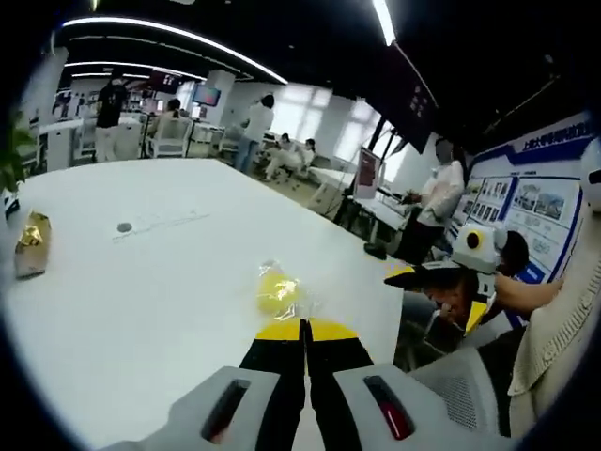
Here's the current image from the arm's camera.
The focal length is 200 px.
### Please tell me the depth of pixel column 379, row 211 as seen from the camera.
The depth is 0.888m.

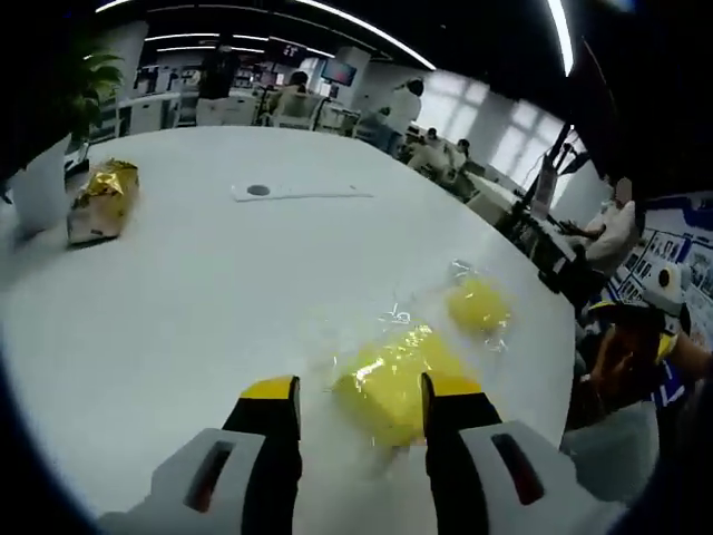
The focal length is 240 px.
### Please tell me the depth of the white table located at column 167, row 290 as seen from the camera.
The depth is 0.171m.

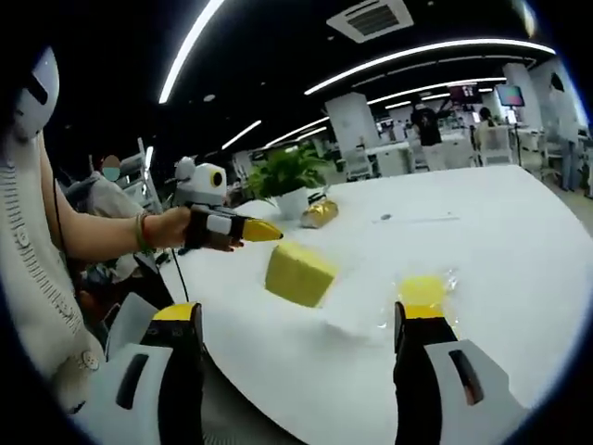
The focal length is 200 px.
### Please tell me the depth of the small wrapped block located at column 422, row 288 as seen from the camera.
The depth is 0.233m.

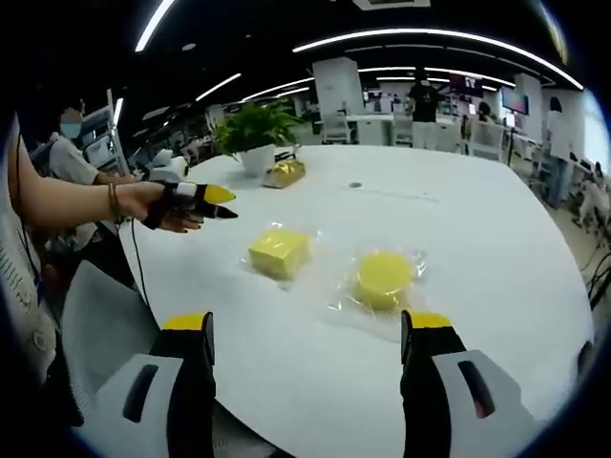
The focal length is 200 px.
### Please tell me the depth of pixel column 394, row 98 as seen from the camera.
The depth is 4.310m.

